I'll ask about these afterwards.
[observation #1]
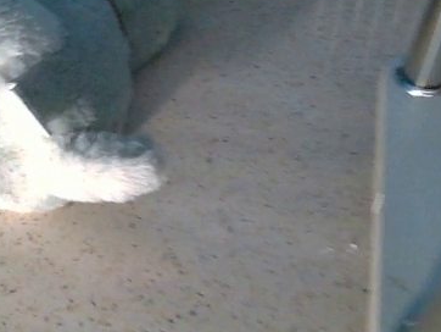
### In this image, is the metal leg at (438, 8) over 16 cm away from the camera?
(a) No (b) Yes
b

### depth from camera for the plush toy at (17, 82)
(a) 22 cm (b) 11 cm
a

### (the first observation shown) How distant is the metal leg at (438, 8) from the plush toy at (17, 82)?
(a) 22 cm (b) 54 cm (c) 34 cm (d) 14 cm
a

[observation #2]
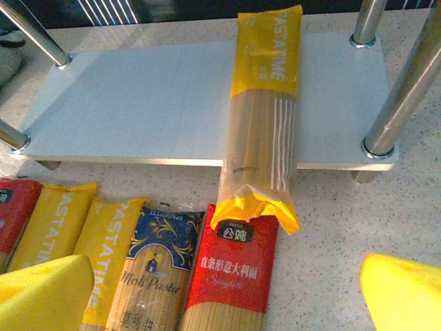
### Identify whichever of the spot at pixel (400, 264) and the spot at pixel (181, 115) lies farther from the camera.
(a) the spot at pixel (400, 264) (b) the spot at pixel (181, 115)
b

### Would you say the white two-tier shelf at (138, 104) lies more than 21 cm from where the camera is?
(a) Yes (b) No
a

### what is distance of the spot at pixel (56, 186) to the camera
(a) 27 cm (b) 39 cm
b

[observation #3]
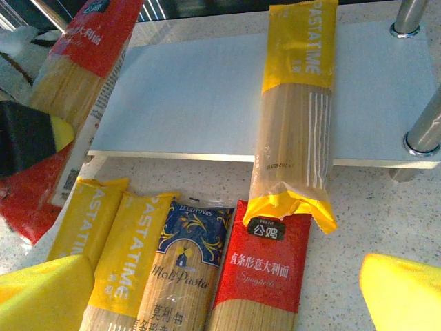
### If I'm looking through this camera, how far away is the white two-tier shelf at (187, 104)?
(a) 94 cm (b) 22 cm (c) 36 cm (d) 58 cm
c

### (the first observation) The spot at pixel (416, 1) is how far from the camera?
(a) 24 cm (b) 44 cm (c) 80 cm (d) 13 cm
b

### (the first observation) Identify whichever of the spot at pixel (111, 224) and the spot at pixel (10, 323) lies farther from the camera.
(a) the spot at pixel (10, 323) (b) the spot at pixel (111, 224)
b

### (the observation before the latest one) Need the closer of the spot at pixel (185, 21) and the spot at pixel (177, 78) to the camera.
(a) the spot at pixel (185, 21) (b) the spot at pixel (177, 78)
b

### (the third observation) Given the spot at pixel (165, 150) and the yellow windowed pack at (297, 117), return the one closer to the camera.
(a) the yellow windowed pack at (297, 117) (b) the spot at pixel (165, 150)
a

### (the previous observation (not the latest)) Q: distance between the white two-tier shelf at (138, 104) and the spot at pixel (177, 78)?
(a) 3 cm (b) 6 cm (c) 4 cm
b

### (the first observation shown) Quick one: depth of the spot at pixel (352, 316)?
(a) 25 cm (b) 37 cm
a

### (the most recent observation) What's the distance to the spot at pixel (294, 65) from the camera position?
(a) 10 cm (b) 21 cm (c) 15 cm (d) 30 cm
d

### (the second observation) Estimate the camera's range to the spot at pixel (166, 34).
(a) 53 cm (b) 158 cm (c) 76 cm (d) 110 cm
a

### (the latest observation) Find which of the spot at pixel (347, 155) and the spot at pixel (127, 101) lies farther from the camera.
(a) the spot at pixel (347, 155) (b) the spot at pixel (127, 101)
b

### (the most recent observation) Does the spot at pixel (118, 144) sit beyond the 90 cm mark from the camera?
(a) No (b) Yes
a

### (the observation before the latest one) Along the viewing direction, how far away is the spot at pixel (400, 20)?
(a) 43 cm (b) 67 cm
a

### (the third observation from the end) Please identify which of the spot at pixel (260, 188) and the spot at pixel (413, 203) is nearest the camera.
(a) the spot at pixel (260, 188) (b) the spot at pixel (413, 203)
b

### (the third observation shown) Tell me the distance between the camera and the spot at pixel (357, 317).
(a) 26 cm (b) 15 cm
a

